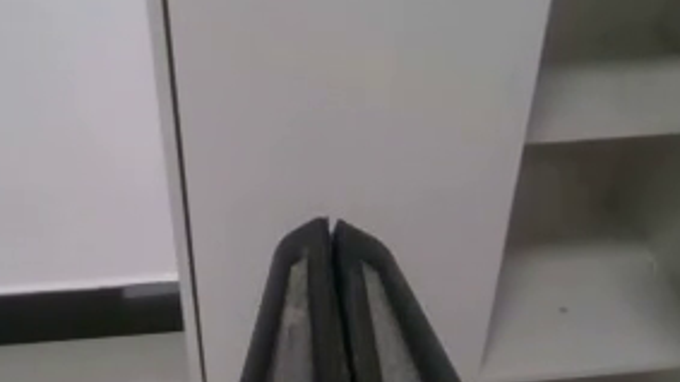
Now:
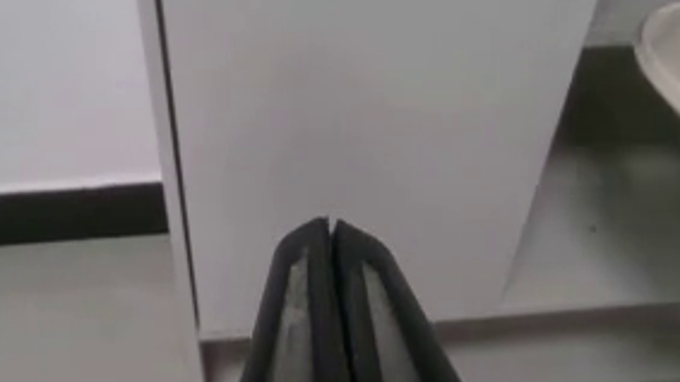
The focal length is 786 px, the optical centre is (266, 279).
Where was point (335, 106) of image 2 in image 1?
[321, 189]
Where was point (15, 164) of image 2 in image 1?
[41, 265]
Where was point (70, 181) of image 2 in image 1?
[90, 280]
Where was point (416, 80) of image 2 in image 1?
[388, 166]
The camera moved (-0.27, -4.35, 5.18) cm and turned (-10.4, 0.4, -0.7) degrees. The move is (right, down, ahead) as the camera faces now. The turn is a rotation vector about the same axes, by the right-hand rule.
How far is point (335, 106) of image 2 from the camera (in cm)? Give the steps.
Match in image 1: (321, 189)
Lens distortion: small
Corrected for the turn = (321, 189) rotated by (10.4, -0.4, 0.7) degrees = (320, 40)
Shift in y = 40 − 106 = -66 px
Pixels from centre = 40 − 279 = -239 px
Depth = (focal length × move down − pixels from centre × move ahead) / shift = (786 × (-4.35) − (-239) × 5.18) / (-66) = (-3419.1 − (-1238.02)) / (-66) = -2181.08 / (-66) = 33.0 cm
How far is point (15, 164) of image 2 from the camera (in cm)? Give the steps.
Match in image 1: (41, 265)
Lens distortion: small
Corrected for the turn = (41, 265) rotated by (10.4, -0.4, 0.7) degrees = (31, 117)
Shift in y = 117 − 164 = -47 px
Pixels from centre = 117 − 279 = -162 px
Depth = (focal length × move down − pixels from centre × move ahead) / shift = (786 × (-4.35) − (-162) × 5.18) / (-47) = (-3419.1 − (-839.16)) / (-47) = -2579.94 / (-47) = 54.9 cm
